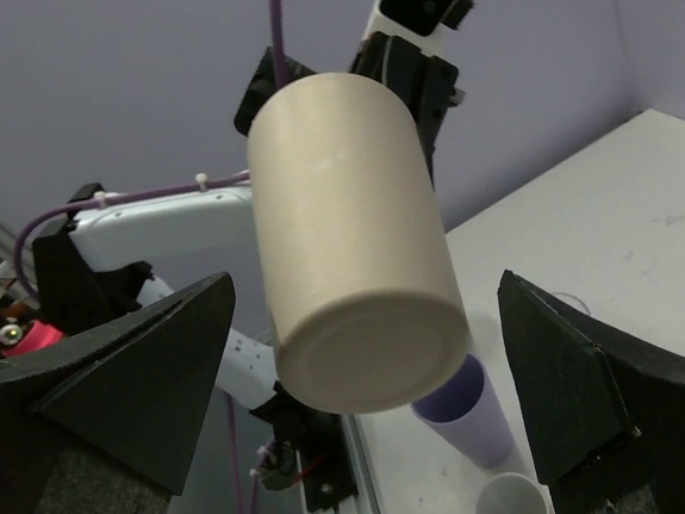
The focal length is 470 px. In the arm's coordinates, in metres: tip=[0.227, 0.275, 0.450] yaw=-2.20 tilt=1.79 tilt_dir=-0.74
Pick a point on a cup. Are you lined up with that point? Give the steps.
Cup: at (471, 435)
Going straight down, the gripper lands at: (364, 283)
Gap right in the image ≈ -0.076 m (measured in the arm's xy plane; from this camera angle, the point appears right of the landing spot)
Gap up in the image ≈ 0.151 m (measured in the arm's xy plane; from this camera angle, the point appears below the landing spot)
Image right, in the arm's axes = (cos(yaw), sin(yaw)) = (cos(-2.20), sin(-2.20)) = (-0.589, -0.808)
Image up, in the arm's axes = (-sin(yaw), cos(yaw)) = (0.808, -0.589)
Move = gap right × image right + gap up × image up = -0.076 × (-0.589, -0.808) + 0.151 × (0.808, -0.589) = (0.167, -0.028) m
Goal = tip + move = (0.227, 0.275) + (0.167, -0.028) = (0.394, 0.247) m
Length of the move = √(0.167² + (-0.028)²) = 0.169 m
Lined up (within 0.02 m)? 0.169 ≥ 0.02, so no
